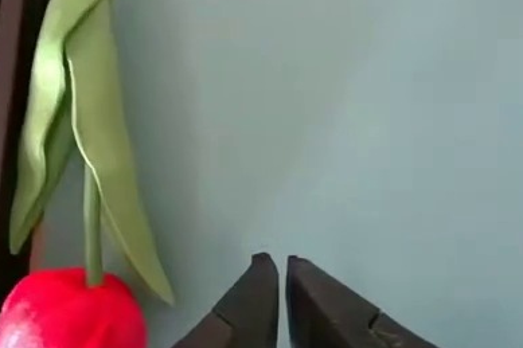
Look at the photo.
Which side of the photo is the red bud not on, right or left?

right

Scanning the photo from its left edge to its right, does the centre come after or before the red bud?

after

